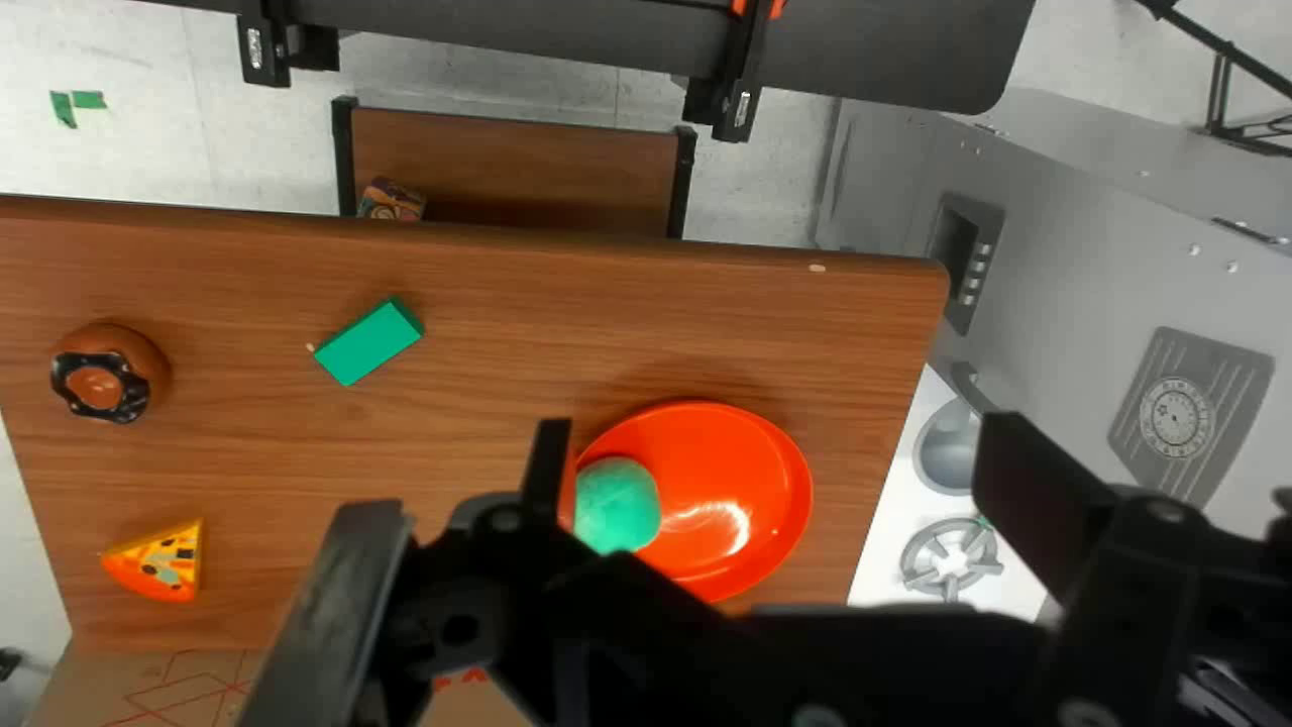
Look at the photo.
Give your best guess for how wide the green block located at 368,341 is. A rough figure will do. 29 millimetres.
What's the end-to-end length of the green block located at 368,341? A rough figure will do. 66 millimetres.
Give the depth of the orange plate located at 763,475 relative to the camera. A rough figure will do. 533 millimetres.
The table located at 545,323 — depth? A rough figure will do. 464 millimetres.
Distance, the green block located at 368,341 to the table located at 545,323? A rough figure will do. 105 millimetres.
